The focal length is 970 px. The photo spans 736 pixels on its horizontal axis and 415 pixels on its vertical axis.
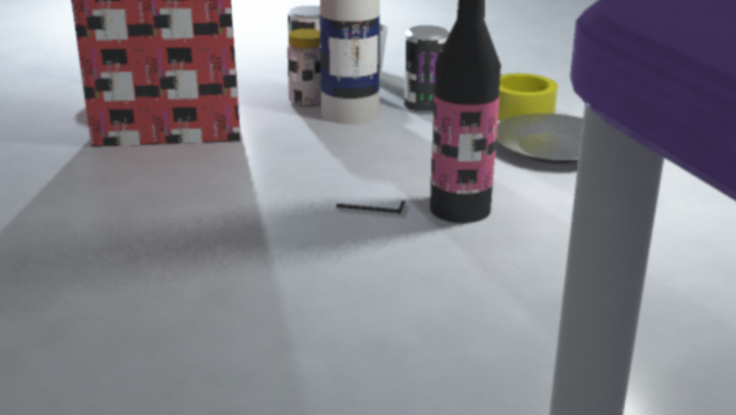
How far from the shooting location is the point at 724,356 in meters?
0.913

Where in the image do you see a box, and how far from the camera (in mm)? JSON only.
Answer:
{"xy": [153, 18], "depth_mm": 1288}

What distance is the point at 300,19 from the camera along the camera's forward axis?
1562 mm

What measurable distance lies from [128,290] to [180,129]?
1.288 feet

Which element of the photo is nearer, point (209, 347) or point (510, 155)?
point (209, 347)

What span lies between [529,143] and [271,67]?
51.8 centimetres

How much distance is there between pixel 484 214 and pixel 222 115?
41.5 centimetres

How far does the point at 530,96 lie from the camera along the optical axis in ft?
4.664

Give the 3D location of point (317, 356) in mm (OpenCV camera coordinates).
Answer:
(-47, 140, 915)

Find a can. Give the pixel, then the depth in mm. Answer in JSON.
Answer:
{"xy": [422, 65], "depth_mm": 1444}

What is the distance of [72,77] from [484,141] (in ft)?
2.632

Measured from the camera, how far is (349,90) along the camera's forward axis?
1.417 m

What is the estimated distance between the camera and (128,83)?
132.3cm

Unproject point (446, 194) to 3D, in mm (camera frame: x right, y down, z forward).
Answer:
(93, -15, 1148)

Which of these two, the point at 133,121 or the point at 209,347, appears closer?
the point at 209,347

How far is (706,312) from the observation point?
3.221 ft

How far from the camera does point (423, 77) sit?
4.764 ft

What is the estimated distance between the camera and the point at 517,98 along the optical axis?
1.426 metres

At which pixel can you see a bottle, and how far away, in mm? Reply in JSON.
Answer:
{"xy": [350, 21], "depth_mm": 1371}
